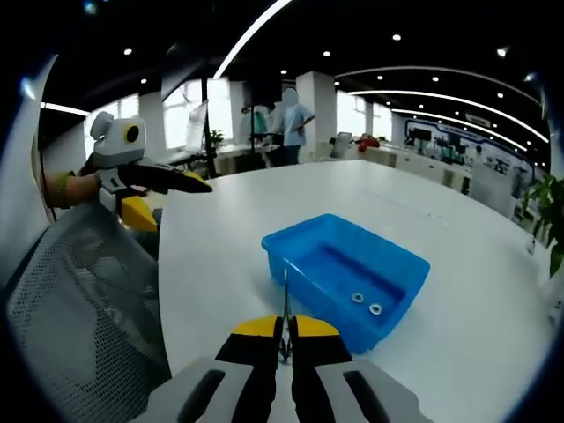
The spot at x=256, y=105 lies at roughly 1.57 meters from the camera.
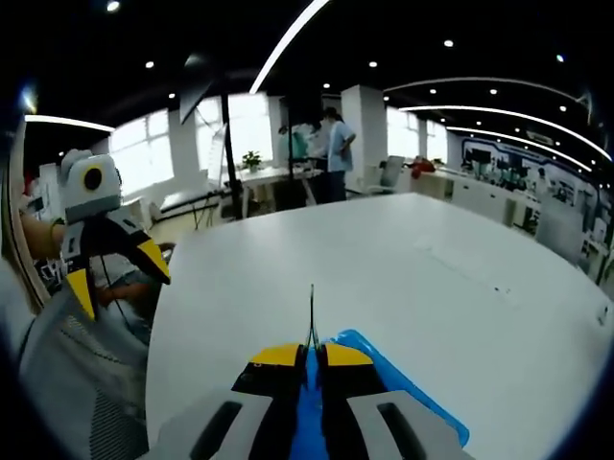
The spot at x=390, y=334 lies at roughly 0.23 meters from the camera.
